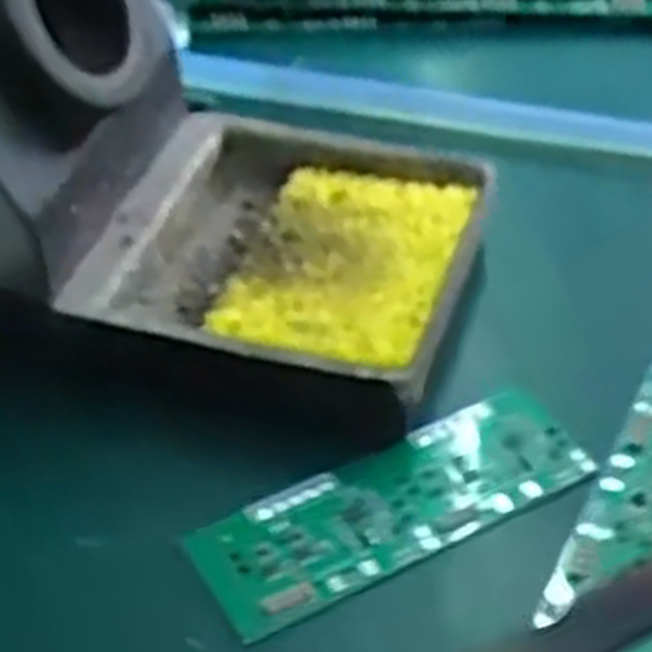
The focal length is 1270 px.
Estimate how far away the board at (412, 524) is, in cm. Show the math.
Edges: (211, 594), (557, 424)
Physical size ≈ 6.7 cm
Apparent size = √((557 - 211)² + (594 - 424)²) = 386 px
Distance from the camera = focal length × physical size / apparent size = 1270 × 6.7 / 386 = 22.0 cm
